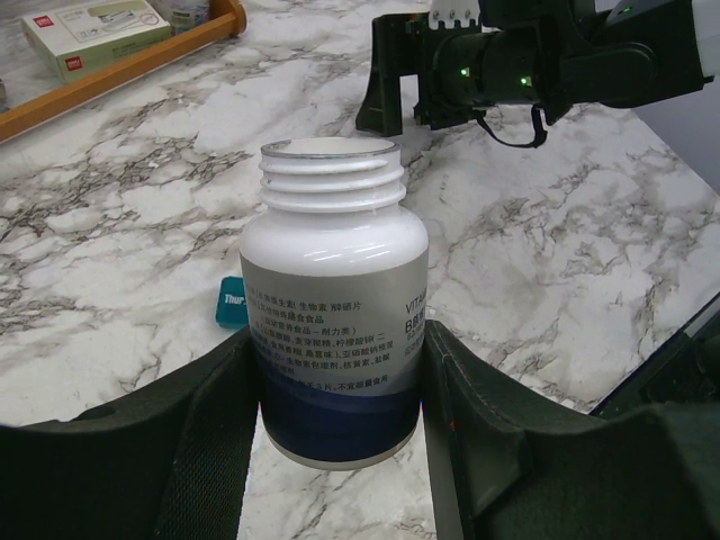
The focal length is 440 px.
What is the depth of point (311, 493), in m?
0.31
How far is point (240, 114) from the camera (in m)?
0.46
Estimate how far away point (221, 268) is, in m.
0.37
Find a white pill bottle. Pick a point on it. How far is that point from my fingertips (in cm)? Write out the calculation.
Where the fingertips would meet: at (342, 330), depth: about 14.9 cm
White pill bottle: at (333, 258), depth: about 10.0 cm
Forward = object depth - fingertip depth = 10.0 - 14.9 = -4.9 cm
Right of the fingertips: about 0.0 cm
Down from the fingertips: about -2.2 cm
Total distance = sqrt(forward^2 + right^2 + down^2) = sqrt((-4.9)^2 + 0.0^2 + (-2.2)^2) = 5.4 cm
